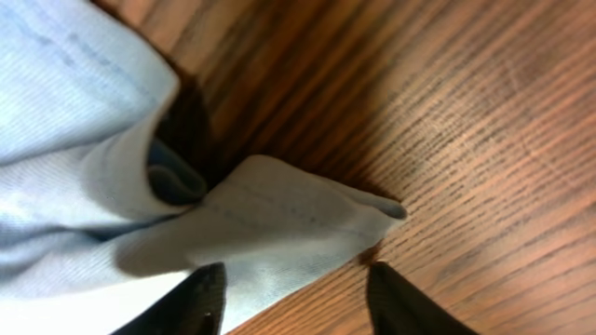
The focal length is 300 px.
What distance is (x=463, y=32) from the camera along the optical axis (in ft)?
0.197

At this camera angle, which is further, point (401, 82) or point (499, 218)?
point (499, 218)

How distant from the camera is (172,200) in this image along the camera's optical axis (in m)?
0.075

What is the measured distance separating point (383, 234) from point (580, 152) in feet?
0.171

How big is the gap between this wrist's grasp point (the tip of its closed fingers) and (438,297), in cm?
5.6

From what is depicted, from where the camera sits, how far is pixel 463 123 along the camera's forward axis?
71 mm

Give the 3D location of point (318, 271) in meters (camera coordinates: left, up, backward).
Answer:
(-0.007, -0.032, -0.093)

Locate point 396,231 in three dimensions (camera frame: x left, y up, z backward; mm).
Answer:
(-31, -20, -92)

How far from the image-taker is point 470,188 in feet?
0.268

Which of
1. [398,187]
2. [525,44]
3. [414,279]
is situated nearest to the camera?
[525,44]

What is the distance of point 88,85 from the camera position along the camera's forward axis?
2.69 inches

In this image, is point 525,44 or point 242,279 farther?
point 242,279

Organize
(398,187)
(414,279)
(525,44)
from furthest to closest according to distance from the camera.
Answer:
1. (414,279)
2. (398,187)
3. (525,44)

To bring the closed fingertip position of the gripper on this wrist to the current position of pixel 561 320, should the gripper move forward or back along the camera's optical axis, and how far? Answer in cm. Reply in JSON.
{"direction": "forward", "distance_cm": 1.9}

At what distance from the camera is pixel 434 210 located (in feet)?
0.284

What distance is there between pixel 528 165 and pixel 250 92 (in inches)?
2.86

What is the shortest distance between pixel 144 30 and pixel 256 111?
0.094 feet

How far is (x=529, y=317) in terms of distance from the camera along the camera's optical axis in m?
0.114

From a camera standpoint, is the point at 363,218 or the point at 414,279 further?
the point at 414,279

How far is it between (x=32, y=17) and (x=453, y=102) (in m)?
0.092

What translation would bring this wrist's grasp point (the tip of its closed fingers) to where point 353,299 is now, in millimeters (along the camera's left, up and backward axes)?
(-22, -15, -17)

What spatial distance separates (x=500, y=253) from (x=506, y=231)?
10 millimetres

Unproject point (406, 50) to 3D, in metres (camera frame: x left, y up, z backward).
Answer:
(-0.023, 0.024, -0.063)

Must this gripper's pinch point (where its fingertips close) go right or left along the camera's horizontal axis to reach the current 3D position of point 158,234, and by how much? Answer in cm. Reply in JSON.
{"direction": "left", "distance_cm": 3.4}

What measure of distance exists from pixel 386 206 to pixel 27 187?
92 millimetres

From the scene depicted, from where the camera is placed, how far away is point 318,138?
0.075 m

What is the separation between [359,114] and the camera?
7.1 cm
